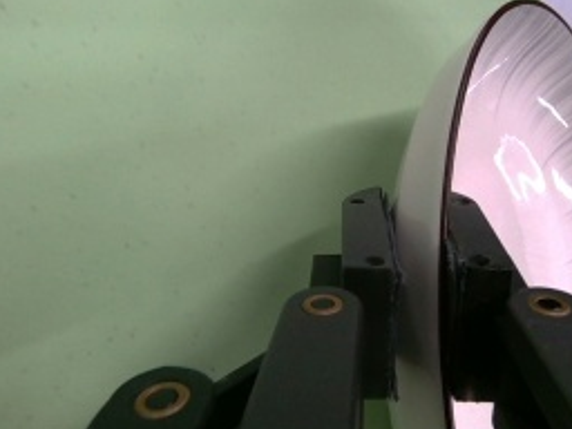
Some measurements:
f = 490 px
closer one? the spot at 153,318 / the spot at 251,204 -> the spot at 153,318
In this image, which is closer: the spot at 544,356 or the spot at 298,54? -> the spot at 544,356
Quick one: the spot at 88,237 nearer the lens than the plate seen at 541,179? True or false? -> true
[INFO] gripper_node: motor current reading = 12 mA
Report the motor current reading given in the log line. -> 12 mA
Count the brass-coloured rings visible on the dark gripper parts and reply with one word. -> Three
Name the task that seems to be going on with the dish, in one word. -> Grasping
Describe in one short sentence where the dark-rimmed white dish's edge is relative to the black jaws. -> The dish's edge is between the two black jaws.
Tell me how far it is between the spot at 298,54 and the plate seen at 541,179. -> 4.3 inches
